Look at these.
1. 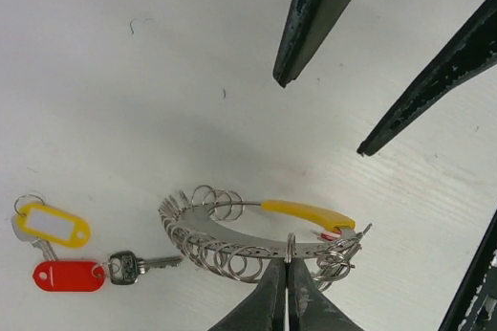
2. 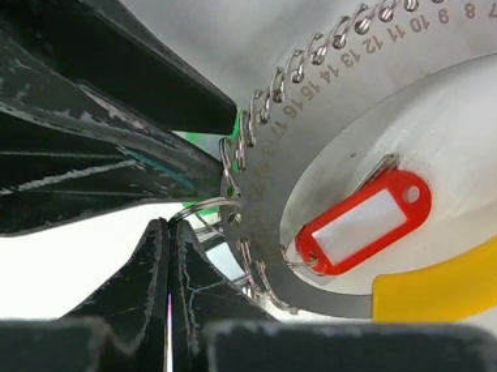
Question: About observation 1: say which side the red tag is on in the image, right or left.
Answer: left

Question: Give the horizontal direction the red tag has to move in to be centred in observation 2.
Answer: left

